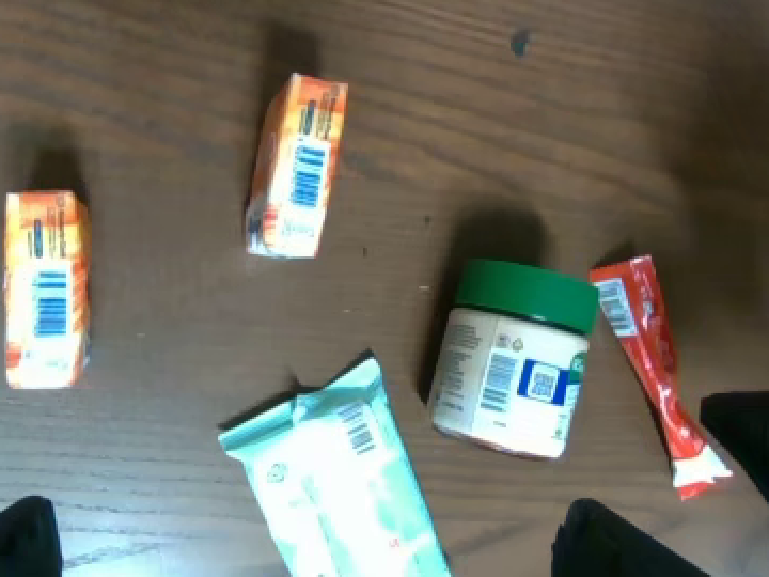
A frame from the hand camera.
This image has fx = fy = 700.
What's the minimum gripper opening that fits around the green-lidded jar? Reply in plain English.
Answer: I'd say 0.063 m.
